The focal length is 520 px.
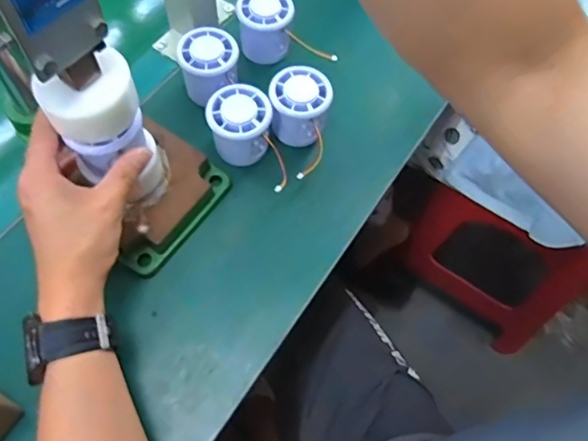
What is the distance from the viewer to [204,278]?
1.461 ft

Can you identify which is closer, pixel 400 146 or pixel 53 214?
pixel 53 214

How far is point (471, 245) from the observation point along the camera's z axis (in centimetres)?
99.0

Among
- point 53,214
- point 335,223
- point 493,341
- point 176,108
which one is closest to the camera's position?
point 53,214

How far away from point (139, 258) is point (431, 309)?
0.863 meters

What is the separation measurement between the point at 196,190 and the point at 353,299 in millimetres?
342

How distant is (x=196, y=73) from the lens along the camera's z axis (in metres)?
0.480

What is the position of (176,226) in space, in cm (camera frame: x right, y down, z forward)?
(-9.9, 0.5, 44.7)

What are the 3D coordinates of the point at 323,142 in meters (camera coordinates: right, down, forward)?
(0.028, -0.073, 0.489)

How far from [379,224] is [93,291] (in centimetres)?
71.7

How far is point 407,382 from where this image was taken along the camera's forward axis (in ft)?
2.038

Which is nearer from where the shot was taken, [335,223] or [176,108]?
[335,223]

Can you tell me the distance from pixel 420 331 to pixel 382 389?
0.624 metres

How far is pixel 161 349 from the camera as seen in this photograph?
430mm

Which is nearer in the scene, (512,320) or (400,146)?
(400,146)

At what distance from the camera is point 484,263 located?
99.6 centimetres

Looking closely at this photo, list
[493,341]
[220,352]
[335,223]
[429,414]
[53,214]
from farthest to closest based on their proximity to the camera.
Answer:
1. [493,341]
2. [429,414]
3. [335,223]
4. [220,352]
5. [53,214]

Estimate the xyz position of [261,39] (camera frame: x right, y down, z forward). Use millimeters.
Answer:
(-33, -185, 528)

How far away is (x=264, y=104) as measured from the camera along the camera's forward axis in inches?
18.28

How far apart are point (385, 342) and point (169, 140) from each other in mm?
377

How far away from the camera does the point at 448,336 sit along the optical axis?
3.859ft

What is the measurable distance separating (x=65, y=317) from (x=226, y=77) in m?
0.260

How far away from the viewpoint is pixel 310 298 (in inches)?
17.79
